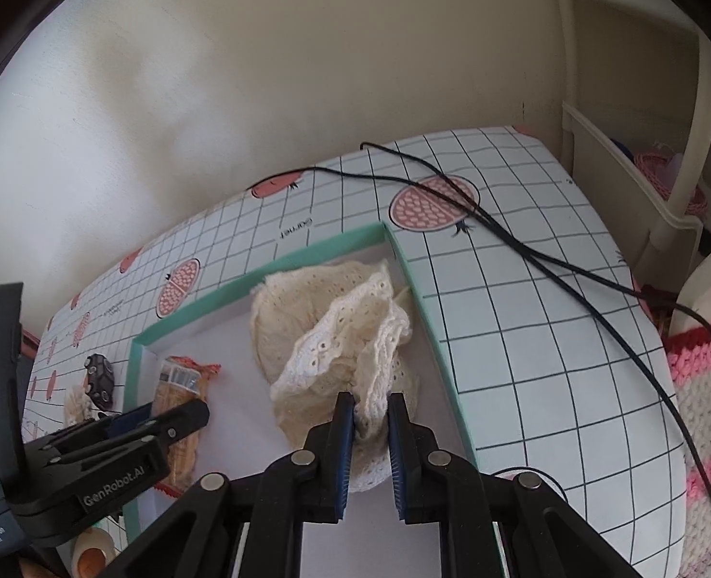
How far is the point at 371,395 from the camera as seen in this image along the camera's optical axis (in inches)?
4.11

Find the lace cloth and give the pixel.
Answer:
(332, 331)

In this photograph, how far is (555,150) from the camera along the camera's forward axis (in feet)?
1.008

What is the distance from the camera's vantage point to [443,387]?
124 millimetres

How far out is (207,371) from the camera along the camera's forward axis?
0.177 metres

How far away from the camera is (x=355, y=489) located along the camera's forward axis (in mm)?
108

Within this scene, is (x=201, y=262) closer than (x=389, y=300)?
No

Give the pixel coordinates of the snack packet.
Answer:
(181, 383)

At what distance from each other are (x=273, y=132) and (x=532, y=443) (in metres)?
0.400

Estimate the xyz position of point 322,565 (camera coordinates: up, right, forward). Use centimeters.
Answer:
(-13.6, -1.8, 9.8)

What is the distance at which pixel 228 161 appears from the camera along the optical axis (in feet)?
1.183

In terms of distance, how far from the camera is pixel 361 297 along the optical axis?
128 mm

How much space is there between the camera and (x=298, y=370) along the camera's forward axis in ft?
0.364

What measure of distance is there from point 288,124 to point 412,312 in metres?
0.308

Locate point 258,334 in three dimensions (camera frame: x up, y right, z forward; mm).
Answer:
(-22, -49, 143)

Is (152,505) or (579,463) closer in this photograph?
(579,463)

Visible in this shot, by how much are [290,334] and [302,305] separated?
0.058ft

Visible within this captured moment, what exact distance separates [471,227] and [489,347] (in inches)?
3.42

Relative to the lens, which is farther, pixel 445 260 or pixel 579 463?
pixel 445 260
